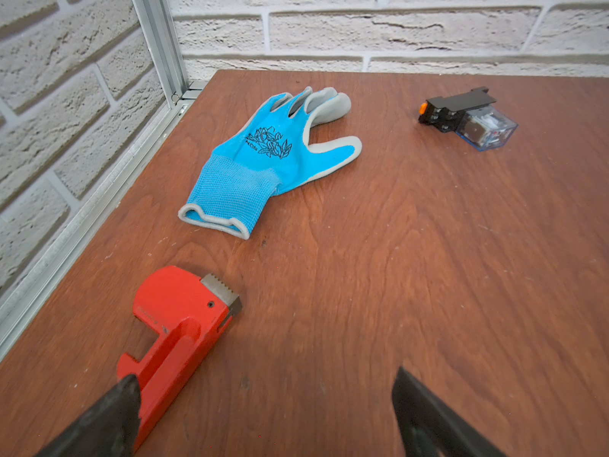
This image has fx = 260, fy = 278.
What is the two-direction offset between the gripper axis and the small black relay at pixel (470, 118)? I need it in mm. Go 199 millimeters right and 69 millimeters up.
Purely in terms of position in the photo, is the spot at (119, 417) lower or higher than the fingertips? The spot at (119, 417) is lower in the photo.
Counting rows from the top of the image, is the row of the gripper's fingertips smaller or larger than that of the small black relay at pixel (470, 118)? The row number is larger for the gripper's fingertips.
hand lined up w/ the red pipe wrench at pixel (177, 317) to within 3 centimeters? nope
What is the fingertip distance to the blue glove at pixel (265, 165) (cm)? Looks like 18.3 centimeters.
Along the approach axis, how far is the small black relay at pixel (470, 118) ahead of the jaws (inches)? 8.3 inches ahead.
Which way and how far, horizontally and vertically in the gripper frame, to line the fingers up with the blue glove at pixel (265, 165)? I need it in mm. Move 3 millimeters left and 33 millimeters up.
